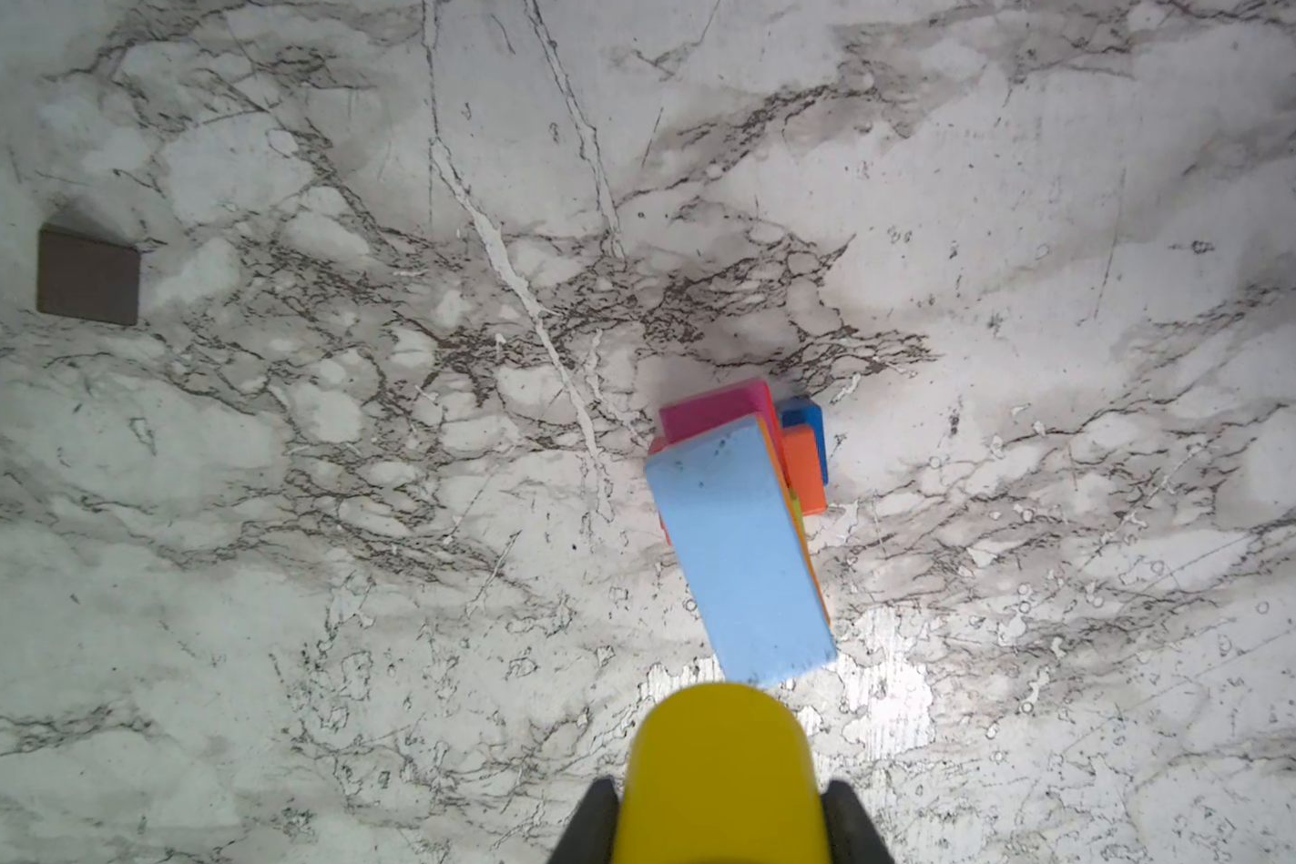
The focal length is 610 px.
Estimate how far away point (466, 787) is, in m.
0.296
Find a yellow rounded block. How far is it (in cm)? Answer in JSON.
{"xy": [719, 831], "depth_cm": 7.2}
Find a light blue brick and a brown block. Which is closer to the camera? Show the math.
Light blue brick: at (738, 558), depth ≈ 14.7 cm
Brown block: at (86, 276), depth ≈ 23.9 cm
Depths: 14.7 < 23.9
Closer to the camera: light blue brick
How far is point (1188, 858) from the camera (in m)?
0.302
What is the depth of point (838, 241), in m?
0.247
